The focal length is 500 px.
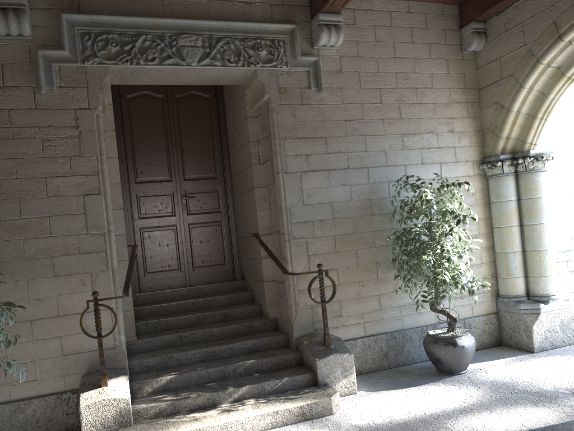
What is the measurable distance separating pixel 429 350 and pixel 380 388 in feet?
1.67

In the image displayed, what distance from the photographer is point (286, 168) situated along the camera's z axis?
13.0 feet

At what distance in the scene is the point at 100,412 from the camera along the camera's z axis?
10.1 feet

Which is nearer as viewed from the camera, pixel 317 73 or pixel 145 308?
pixel 317 73

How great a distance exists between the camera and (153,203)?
478 centimetres

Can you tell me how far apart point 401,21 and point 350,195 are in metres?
1.63

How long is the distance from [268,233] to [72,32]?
6.92 feet

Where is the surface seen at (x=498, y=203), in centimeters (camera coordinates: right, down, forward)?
(191, -32, 448)

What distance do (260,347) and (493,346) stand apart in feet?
7.22

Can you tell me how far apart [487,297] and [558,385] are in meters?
1.25

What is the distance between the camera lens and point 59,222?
3416 mm

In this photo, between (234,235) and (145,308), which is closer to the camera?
(145,308)

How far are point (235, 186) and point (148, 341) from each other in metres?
1.75

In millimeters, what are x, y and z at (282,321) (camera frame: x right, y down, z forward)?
(-40, 703, 4203)

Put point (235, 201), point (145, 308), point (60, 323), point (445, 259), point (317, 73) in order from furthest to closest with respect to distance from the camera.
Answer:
point (235, 201) → point (145, 308) → point (317, 73) → point (445, 259) → point (60, 323)

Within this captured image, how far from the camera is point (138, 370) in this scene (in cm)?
368

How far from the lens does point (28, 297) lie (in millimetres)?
3342

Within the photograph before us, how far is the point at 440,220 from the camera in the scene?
12.6 feet

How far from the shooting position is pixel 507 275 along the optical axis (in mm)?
4473

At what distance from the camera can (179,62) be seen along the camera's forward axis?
145 inches

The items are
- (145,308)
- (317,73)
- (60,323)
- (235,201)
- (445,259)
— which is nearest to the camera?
(60,323)

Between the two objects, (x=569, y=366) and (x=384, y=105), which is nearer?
(x=569, y=366)

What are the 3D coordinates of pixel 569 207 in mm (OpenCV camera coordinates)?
(2818, -306, 4949)
